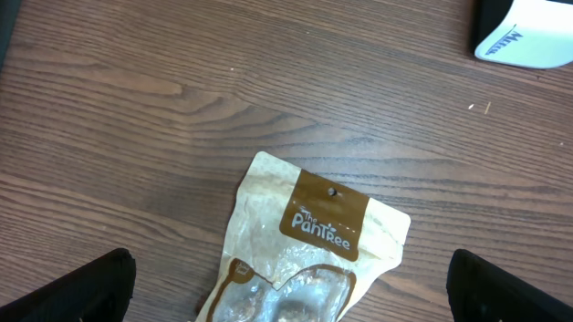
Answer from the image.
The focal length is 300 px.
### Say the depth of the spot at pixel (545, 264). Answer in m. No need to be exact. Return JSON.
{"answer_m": 0.28}

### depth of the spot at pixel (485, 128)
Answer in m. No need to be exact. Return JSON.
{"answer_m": 0.29}

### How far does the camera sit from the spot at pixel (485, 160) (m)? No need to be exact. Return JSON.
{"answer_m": 0.29}

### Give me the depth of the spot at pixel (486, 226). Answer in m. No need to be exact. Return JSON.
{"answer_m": 0.28}

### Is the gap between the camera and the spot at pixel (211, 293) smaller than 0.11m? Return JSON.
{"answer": false}

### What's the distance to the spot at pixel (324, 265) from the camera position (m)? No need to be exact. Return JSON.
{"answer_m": 0.26}

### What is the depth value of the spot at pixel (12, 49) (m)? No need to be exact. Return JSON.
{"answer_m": 0.28}

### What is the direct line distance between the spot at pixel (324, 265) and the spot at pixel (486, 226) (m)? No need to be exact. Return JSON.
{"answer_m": 0.16}

